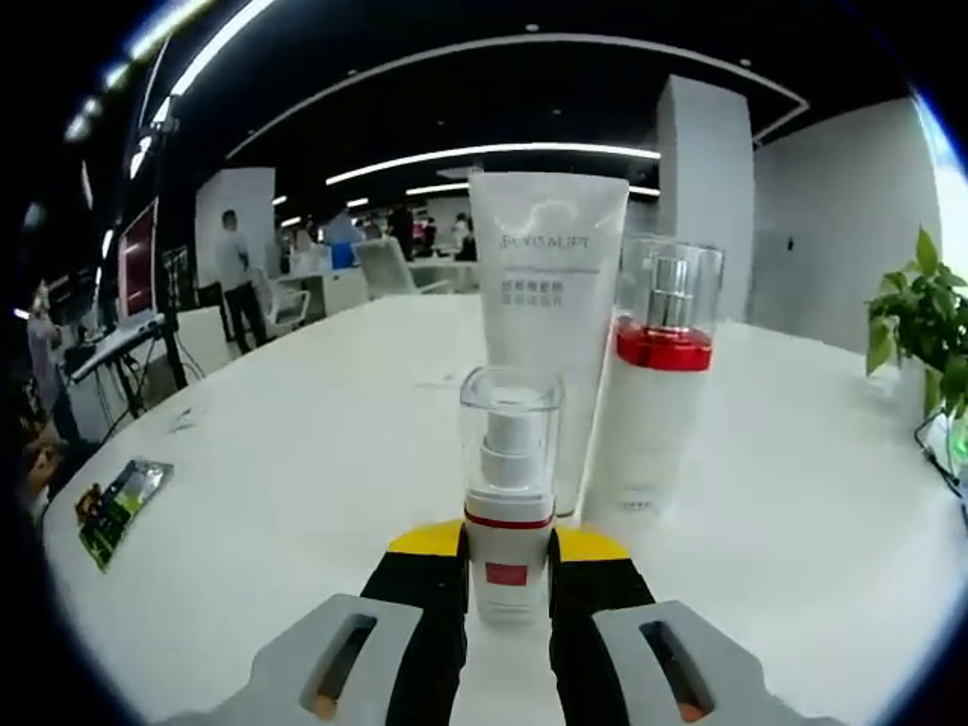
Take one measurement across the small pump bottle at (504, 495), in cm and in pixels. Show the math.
Real span ≈ 2.7 cm
Endpoints: (465, 493), (554, 498)
Span in the image = √((554 - 465)² + (498 - 493)²) = 89 px
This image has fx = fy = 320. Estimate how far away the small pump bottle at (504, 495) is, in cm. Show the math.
Distance = focal length · real span / span in the image = 320 · 2.7 / 89 = 9.7 cm
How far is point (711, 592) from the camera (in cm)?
12.3
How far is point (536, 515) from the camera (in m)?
0.090
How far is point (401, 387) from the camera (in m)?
0.362
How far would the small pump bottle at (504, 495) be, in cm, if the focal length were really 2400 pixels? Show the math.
Distance = focal length · real span / span in the image = 2400 · 2.7 / 89 = 72.8 cm
